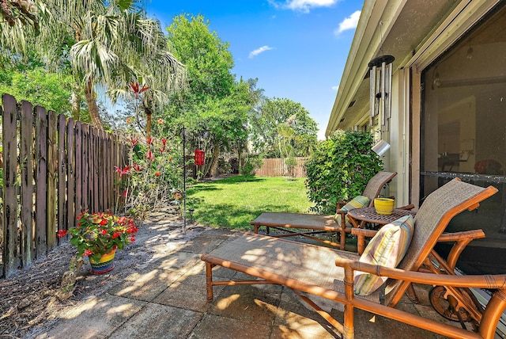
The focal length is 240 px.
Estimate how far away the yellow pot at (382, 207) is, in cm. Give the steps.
Endpoints: (373, 206), (394, 206)
True size ≈ 19.6 cm
Size in the image = 394 − 373 = 21 px
Depth = focal length × true size ÷ size in the image = 240 × 19.6 ÷ 21 = 224.0 cm
